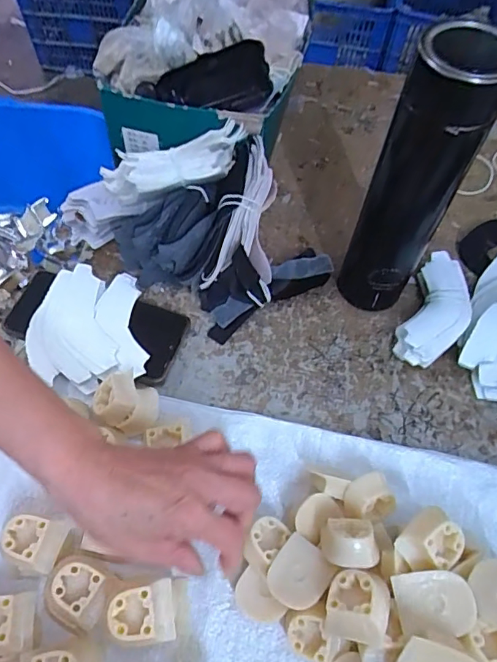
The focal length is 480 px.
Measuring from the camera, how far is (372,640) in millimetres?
277

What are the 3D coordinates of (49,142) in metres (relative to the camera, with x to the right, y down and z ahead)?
(-0.329, -0.306, 0.819)

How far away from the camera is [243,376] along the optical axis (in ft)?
1.434

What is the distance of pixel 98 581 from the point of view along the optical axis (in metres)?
0.309

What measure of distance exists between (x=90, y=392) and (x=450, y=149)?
332 mm

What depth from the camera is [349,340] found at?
0.466 meters

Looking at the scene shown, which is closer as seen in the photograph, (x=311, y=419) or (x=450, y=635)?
(x=450, y=635)

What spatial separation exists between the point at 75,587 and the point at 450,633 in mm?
247

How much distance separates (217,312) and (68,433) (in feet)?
0.746

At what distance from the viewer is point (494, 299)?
47.0 centimetres

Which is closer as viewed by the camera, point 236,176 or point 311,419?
point 311,419

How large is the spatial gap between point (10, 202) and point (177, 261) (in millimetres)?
593

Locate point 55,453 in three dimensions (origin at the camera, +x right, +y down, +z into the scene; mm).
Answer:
(-110, 70, 260)

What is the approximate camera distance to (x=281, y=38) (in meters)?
0.549

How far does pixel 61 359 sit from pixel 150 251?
128 mm

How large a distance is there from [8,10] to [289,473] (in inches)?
91.42

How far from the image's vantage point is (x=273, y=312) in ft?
1.570

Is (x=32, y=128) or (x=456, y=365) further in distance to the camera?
(x=32, y=128)

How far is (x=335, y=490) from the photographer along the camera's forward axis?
13.80 inches

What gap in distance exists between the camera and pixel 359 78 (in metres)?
0.705

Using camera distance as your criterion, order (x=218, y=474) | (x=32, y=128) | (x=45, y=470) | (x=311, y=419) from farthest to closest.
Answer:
(x=32, y=128) > (x=311, y=419) > (x=218, y=474) > (x=45, y=470)

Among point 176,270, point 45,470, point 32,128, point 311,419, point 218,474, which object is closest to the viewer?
point 45,470

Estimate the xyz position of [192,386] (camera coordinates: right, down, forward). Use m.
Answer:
(-0.051, 0.052, 0.428)
